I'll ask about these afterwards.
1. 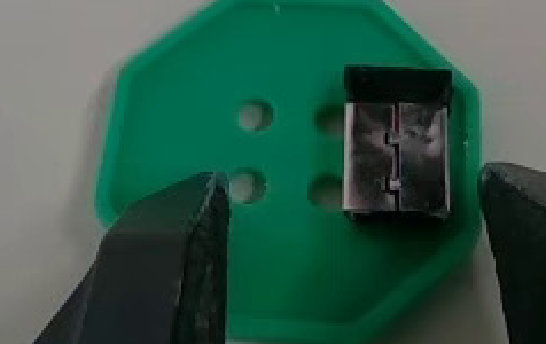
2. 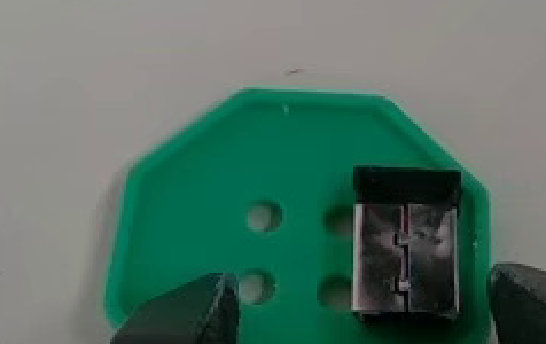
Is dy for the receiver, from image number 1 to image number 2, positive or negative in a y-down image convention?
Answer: positive
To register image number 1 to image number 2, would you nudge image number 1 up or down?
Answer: down
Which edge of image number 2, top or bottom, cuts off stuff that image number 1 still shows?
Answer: bottom
